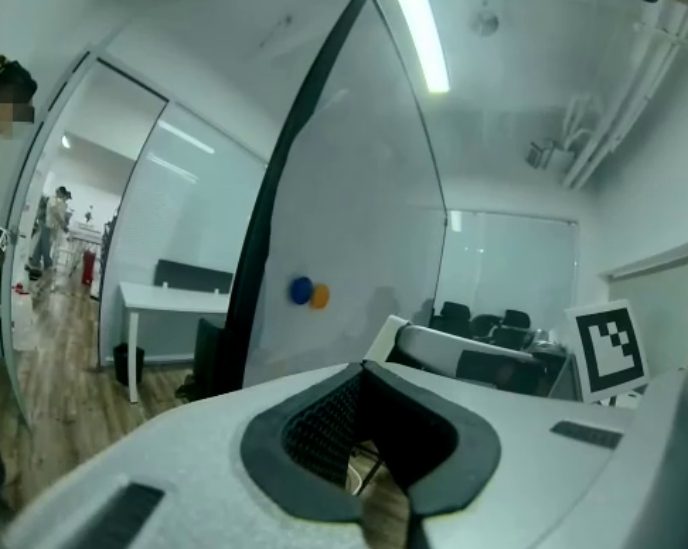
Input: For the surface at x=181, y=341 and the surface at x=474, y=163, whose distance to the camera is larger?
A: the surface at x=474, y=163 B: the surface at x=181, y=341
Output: A
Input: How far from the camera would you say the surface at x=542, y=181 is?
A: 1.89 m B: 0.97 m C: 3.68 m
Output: A
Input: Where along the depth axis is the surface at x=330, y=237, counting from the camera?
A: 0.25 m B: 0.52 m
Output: A
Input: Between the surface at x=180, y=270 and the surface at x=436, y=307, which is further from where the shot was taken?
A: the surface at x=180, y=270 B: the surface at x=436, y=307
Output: B
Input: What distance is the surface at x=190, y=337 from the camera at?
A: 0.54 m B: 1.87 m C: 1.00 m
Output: B
